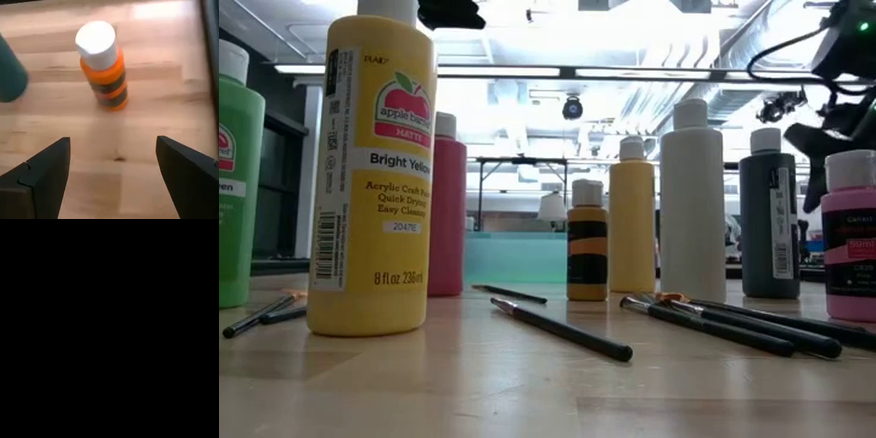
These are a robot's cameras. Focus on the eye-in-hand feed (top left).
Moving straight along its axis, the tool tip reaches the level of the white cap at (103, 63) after 4 centimetres.
